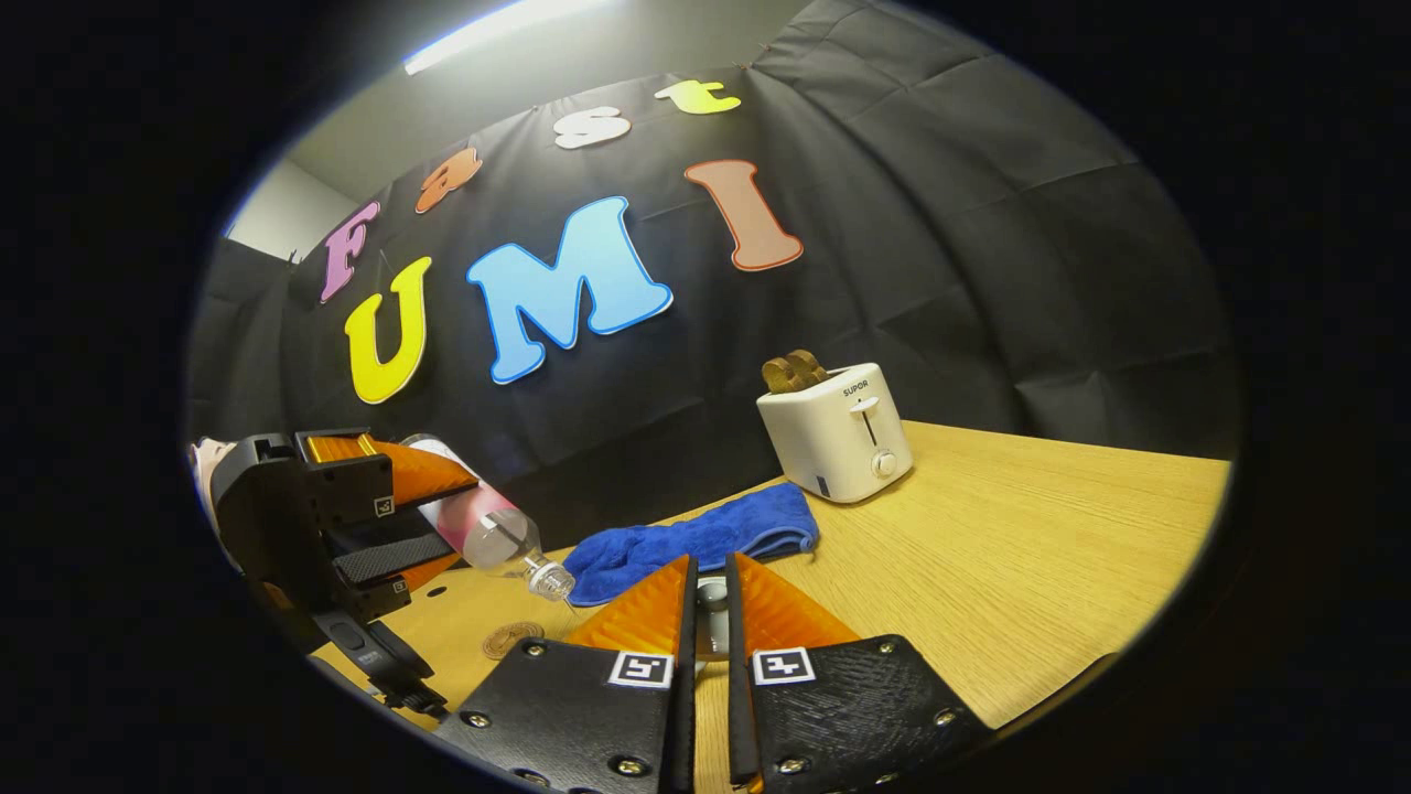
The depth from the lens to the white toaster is 0.362 m.
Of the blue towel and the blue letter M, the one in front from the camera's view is the blue towel.
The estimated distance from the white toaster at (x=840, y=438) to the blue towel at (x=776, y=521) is 0.121 m.
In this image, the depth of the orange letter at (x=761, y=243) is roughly 0.639 m.
